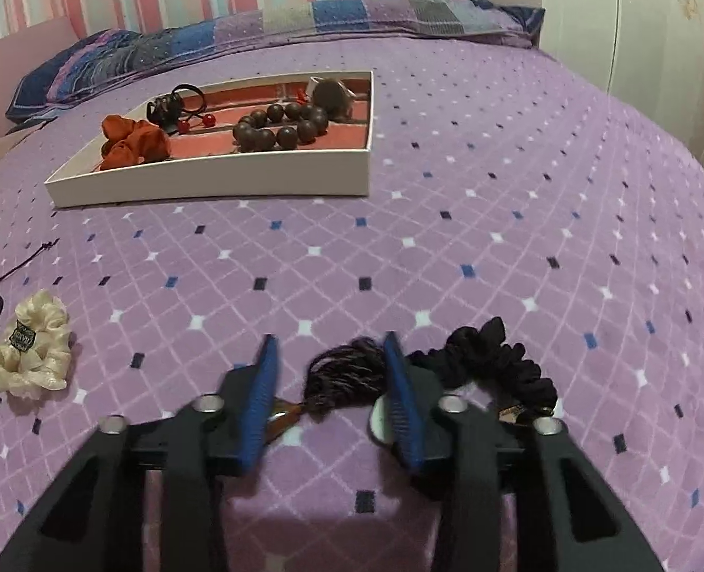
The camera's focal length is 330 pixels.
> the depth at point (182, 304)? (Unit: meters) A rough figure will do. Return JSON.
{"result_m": 0.15}
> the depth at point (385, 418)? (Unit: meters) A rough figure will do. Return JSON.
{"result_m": 0.11}
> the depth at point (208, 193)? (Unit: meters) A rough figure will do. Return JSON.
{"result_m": 0.22}
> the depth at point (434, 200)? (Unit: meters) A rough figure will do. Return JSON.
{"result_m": 0.21}
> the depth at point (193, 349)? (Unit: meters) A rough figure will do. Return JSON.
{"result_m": 0.14}
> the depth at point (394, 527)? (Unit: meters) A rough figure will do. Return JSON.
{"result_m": 0.09}
